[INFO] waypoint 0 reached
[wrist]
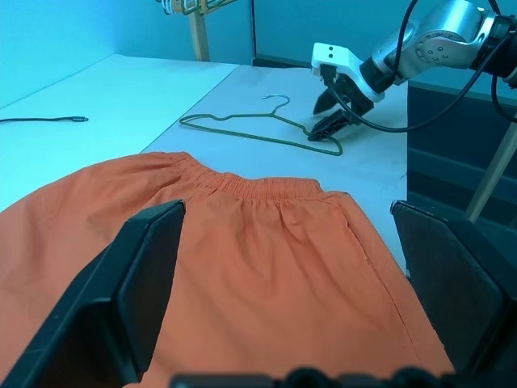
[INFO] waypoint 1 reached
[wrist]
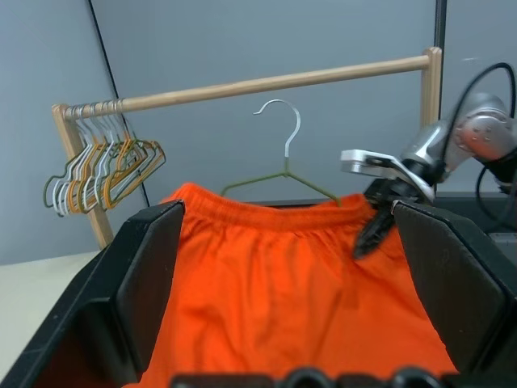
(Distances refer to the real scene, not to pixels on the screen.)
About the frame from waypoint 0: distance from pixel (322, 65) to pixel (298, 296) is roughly 30.9 cm
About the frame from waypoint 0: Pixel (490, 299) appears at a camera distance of 6.3 cm.
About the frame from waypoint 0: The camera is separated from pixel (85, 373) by 6.1 cm.
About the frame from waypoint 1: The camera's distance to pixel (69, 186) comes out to 58.0 cm.
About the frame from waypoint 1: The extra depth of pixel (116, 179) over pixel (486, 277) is 55.8 cm.
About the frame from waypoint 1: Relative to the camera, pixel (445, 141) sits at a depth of 37.3 cm.
